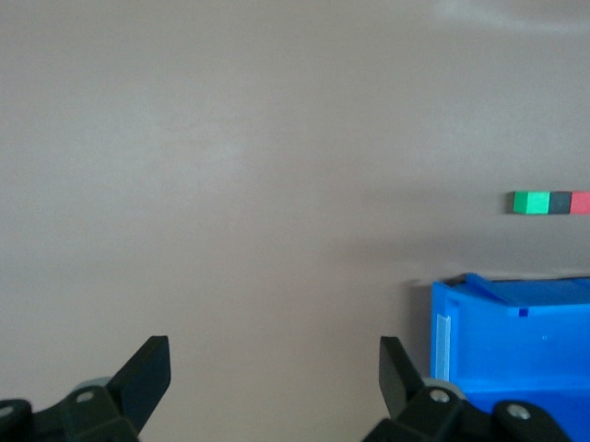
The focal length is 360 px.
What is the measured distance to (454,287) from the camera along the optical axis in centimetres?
56.1

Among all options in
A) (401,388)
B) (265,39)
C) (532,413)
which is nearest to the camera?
(532,413)

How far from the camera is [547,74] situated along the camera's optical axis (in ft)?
1.841

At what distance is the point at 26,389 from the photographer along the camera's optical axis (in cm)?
65.2

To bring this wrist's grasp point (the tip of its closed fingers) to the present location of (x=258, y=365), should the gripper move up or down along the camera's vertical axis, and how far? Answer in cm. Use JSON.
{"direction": "down", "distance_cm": 18.9}

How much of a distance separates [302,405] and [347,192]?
392mm

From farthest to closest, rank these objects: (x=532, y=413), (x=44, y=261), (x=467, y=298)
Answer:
1. (x=44, y=261)
2. (x=467, y=298)
3. (x=532, y=413)

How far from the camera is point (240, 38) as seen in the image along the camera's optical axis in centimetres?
56.3

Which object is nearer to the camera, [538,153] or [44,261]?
[538,153]

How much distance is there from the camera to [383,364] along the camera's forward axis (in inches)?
5.53

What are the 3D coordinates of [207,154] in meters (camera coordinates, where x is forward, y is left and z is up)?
(0.590, 0.148, 0.117)

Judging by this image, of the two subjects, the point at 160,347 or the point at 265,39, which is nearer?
the point at 160,347

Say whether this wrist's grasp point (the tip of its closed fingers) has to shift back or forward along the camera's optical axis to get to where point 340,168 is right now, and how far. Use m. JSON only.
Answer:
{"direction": "forward", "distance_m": 0.424}

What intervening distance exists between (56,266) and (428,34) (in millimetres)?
733

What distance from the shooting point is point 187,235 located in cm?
60.9

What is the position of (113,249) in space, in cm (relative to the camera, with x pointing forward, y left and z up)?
(61.5, 31.8, -4.2)

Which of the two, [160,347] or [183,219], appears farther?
[183,219]

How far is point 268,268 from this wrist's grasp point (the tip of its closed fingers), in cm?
45.1

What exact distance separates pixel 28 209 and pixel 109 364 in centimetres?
30.7

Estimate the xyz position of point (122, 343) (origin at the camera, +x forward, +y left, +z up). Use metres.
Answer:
(0.637, 0.315, -0.212)

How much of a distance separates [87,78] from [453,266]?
2.241 ft

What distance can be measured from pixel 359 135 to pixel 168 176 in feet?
1.064

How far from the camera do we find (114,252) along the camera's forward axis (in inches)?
24.24

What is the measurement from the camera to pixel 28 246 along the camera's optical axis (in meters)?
0.617

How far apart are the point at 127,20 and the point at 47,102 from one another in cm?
18.9

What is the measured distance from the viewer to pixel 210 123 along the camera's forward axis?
583 millimetres

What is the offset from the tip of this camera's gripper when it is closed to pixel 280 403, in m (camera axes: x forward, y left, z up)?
(0.482, 0.020, -0.263)
